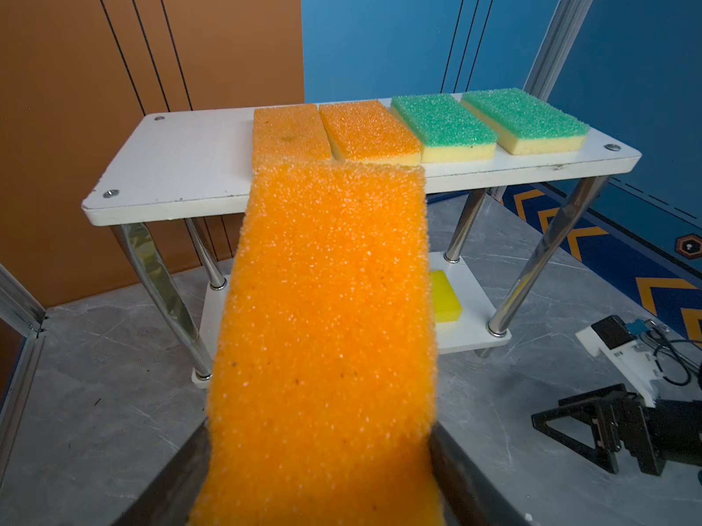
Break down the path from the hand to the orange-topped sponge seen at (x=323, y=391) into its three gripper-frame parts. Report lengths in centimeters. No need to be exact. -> Looks like 0 cm right, 2 cm up and 0 cm back.
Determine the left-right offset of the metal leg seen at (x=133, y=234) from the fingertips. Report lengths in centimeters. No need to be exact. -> 16 cm left, more or less.
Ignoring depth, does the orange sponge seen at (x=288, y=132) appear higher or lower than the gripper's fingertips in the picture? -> In the picture, the orange sponge seen at (x=288, y=132) appears higher than the gripper's fingertips.
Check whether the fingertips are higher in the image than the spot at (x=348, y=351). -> No.
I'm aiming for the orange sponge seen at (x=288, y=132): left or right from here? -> Left.
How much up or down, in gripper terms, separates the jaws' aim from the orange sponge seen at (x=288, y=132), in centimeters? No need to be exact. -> 6 cm up in the tool frame.
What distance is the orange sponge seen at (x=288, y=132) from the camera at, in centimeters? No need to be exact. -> About 27 cm.
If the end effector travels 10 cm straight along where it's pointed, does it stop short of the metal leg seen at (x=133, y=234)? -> Yes.
